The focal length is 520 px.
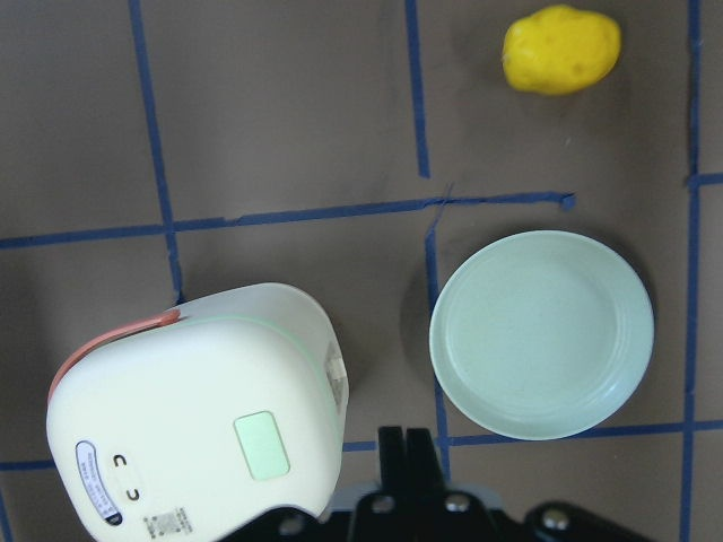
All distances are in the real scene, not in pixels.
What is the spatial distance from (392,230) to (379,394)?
6.46 inches

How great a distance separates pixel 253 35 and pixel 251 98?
0.054 meters

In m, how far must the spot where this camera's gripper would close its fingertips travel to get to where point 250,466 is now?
0.206

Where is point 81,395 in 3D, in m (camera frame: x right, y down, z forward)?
(-0.182, 0.082, 0.331)

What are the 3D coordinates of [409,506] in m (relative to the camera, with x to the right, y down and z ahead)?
(0.009, 0.053, 0.115)

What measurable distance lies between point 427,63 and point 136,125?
26.9 centimetres

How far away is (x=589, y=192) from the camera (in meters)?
0.470

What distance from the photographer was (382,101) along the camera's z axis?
464 millimetres

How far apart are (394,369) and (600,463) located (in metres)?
0.226

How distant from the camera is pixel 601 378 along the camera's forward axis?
0.494m

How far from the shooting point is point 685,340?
1.613 feet

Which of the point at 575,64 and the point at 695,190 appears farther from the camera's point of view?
the point at 695,190

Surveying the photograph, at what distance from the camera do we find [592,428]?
1.681ft

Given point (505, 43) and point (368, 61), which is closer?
point (505, 43)

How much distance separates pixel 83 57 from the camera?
0.467 metres

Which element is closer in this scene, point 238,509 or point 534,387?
point 238,509

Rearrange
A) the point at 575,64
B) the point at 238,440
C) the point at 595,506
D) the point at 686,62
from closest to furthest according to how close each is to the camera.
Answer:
the point at 238,440, the point at 575,64, the point at 686,62, the point at 595,506

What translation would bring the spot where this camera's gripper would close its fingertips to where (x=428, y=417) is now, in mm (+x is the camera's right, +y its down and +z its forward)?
(49, 89, 361)

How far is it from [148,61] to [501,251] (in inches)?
14.12

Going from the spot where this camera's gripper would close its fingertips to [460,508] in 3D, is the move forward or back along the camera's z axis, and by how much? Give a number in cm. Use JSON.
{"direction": "back", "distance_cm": 4.9}

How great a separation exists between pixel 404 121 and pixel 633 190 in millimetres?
214

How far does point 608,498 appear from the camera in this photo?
526 mm

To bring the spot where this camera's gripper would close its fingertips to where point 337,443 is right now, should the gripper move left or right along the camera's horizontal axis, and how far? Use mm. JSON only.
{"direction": "left", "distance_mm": 32}

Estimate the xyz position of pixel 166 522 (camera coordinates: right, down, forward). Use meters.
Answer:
(-0.133, 0.168, 0.343)

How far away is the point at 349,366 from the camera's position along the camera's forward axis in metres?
0.514

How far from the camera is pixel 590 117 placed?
18.02 inches

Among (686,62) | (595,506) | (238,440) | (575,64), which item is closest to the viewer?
(238,440)
